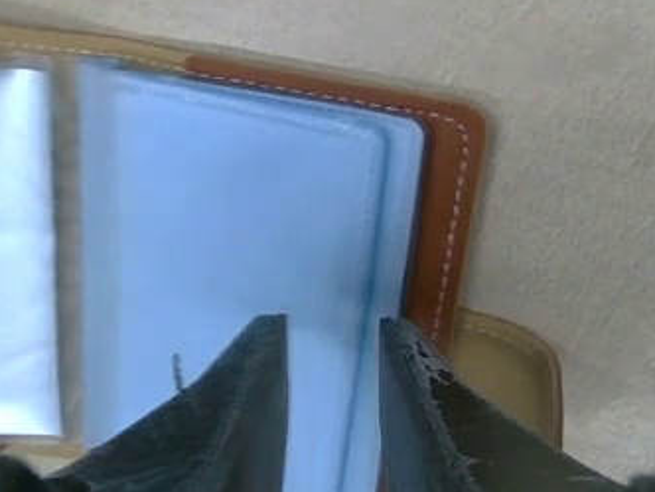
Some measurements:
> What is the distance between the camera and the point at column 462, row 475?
3.1 inches
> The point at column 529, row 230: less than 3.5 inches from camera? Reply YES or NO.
NO
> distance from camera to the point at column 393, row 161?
6.0 inches
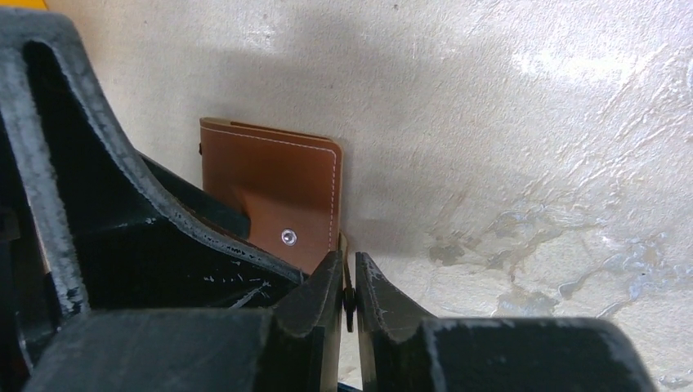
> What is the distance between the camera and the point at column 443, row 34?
5.5 inches
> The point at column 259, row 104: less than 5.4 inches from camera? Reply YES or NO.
NO
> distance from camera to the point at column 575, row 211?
5.8 inches
